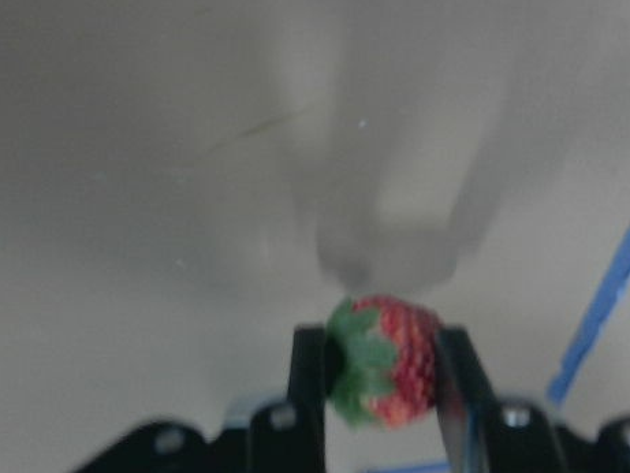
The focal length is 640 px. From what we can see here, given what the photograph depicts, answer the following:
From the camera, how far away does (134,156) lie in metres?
0.132

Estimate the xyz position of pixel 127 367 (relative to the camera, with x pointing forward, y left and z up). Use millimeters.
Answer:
(184, 53, -37)

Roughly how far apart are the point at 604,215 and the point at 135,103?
12.3 cm

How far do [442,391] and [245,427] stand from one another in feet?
0.177

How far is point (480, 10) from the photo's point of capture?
12.0cm

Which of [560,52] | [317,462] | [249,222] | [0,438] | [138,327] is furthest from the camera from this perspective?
[0,438]

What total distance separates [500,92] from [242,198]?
0.061 m

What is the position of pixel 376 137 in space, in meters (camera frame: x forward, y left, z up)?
(0.138, -0.013, 0.022)

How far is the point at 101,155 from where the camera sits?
0.429 feet

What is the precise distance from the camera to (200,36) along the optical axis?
4.54 inches

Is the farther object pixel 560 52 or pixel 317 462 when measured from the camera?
pixel 560 52

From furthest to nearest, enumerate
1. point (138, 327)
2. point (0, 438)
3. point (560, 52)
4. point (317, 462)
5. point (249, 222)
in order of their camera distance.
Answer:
1. point (0, 438)
2. point (138, 327)
3. point (249, 222)
4. point (560, 52)
5. point (317, 462)

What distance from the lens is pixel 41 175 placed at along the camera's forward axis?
0.132 m

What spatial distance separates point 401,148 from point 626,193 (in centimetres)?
6.7

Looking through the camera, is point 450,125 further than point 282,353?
No

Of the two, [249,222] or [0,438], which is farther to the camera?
[0,438]

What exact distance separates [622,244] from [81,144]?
0.475 ft

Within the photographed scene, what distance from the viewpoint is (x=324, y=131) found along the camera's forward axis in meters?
0.135

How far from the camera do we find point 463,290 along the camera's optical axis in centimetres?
18.2

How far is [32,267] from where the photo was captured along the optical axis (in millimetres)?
150

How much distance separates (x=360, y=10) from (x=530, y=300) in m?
0.112

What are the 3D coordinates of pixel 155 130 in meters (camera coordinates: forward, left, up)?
(0.129, 0.032, 0.021)

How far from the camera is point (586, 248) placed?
0.582 feet
